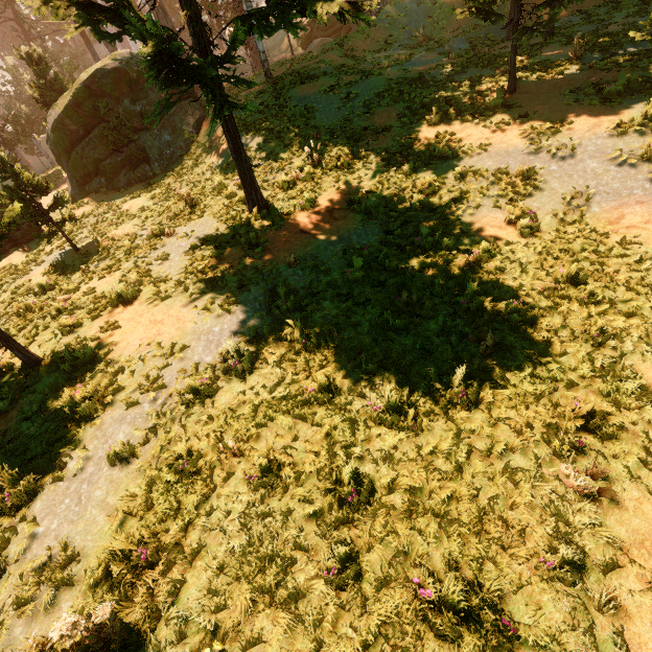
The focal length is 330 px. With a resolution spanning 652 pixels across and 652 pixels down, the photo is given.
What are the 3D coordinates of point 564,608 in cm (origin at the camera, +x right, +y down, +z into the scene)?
(229, 271, 320)

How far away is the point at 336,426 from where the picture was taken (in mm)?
4980

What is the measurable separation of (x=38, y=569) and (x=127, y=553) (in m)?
1.27

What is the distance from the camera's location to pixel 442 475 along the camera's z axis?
4.31 m

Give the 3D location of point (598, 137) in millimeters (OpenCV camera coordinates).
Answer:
(7246, -5017, 8936)

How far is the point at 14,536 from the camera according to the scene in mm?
4475

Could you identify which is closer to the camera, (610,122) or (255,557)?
(255,557)

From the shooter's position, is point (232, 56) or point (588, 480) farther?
point (232, 56)

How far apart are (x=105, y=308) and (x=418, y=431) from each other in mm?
8085

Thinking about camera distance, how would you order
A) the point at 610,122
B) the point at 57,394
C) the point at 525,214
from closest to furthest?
the point at 57,394, the point at 525,214, the point at 610,122

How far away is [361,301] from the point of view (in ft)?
24.2

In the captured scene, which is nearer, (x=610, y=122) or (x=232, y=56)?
(x=232, y=56)

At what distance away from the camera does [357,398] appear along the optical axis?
214 inches

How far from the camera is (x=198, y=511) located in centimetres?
428

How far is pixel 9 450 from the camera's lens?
18.4 ft

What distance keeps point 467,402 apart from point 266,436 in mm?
3029

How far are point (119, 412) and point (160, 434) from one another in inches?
42.4

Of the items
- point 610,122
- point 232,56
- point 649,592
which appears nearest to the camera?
point 649,592

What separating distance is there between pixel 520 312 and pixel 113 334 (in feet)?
28.4

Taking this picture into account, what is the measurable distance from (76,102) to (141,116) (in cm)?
272

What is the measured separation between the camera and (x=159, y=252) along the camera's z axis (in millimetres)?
10555

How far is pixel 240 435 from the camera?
16.7ft

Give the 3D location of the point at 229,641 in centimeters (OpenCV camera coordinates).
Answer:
(-95, 309, 327)
